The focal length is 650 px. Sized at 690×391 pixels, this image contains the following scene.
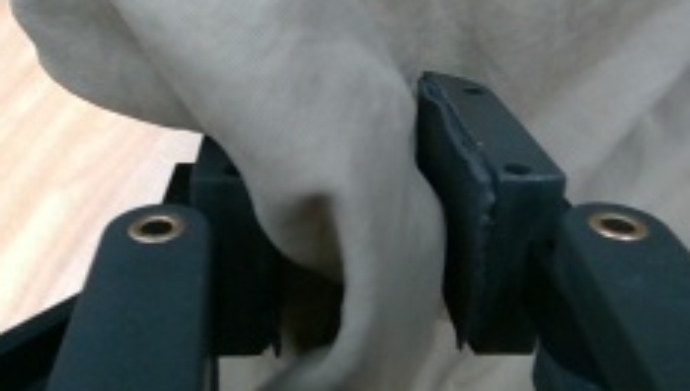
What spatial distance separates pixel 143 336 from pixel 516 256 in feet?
0.160

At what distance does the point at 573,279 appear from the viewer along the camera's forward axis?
74 mm

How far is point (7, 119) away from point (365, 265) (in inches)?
9.13

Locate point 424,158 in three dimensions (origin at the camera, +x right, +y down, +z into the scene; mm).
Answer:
(13, -6, 106)

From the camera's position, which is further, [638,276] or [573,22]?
[573,22]

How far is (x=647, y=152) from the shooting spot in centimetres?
20.6

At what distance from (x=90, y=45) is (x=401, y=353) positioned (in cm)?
6.4

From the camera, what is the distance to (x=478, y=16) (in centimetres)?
13.8

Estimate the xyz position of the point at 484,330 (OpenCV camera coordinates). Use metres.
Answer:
(0.019, 0.018, 0.092)

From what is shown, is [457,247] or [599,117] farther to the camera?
[599,117]

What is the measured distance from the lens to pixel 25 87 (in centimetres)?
26.7

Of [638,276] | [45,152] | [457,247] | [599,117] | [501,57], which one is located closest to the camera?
[638,276]

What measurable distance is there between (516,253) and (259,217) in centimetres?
3.4

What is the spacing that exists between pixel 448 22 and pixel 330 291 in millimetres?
68

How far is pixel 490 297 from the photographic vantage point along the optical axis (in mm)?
88

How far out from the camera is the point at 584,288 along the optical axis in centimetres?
7.1

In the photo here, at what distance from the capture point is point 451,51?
138mm

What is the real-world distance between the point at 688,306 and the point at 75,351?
0.059m

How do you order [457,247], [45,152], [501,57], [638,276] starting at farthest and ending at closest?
[45,152], [501,57], [457,247], [638,276]

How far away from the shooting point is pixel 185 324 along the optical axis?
0.062m

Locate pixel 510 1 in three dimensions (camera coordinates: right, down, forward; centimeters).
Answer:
(3.6, -4.2, 13.9)

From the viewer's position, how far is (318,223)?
84mm

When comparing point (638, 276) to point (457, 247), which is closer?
point (638, 276)
